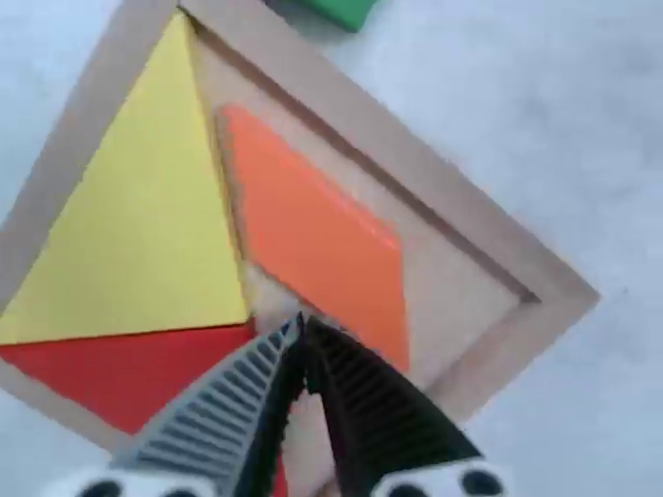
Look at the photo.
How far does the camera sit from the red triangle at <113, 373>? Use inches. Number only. 4.8
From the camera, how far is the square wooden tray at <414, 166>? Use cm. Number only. 10.1
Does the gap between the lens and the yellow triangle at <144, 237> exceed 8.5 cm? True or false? True.
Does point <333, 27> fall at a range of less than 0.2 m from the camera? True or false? True.
